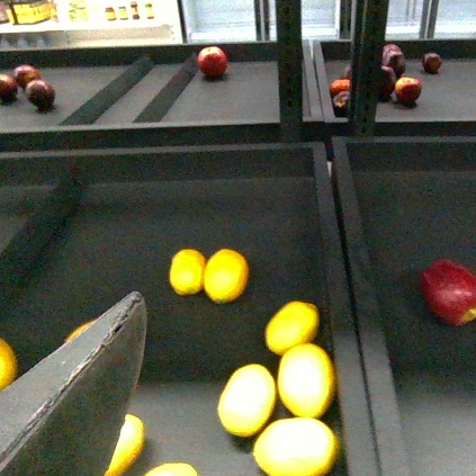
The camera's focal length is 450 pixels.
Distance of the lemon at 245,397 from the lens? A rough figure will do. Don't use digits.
forty-eight centimetres
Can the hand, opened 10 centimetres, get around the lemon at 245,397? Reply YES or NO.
YES
